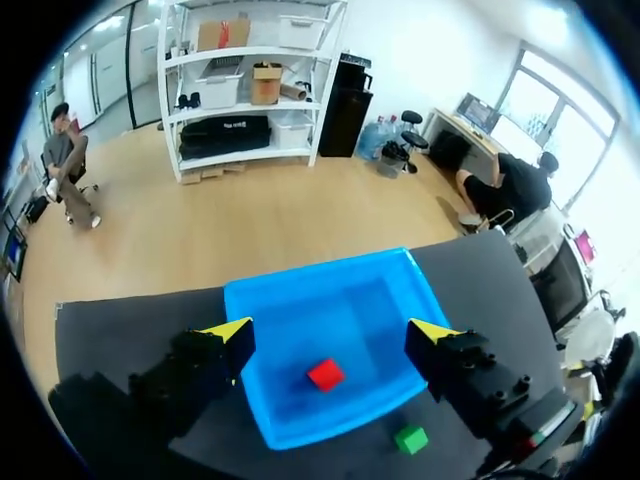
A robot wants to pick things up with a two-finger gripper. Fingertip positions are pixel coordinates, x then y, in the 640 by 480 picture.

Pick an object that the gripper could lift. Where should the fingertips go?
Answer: [[304, 388], [340, 362]]

